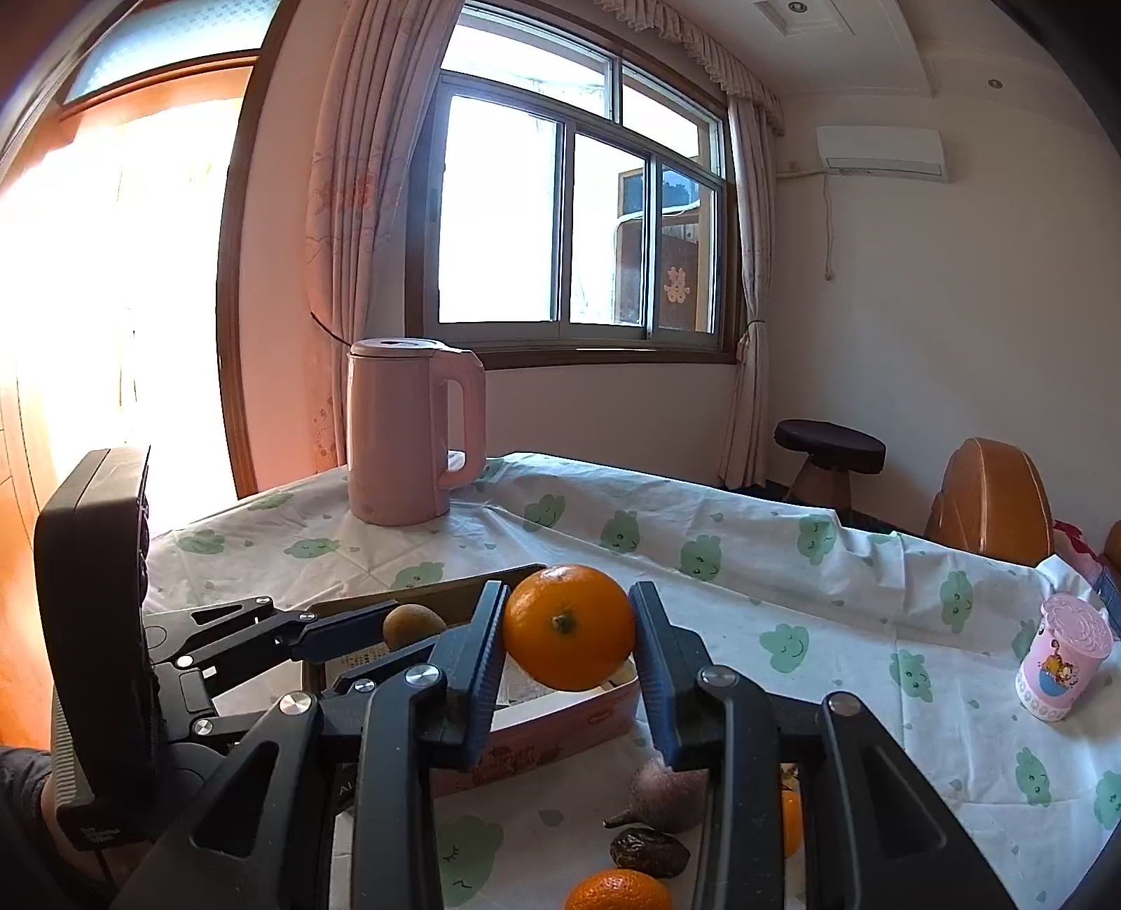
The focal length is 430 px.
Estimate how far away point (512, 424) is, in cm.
146.4
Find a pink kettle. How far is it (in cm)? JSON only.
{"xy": [403, 472], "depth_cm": 48.6}
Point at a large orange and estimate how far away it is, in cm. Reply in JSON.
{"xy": [566, 620], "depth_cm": 9.3}
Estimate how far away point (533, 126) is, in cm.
120.9
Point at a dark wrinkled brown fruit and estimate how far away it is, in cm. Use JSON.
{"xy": [644, 848], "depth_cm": 14.0}
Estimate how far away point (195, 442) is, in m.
0.840
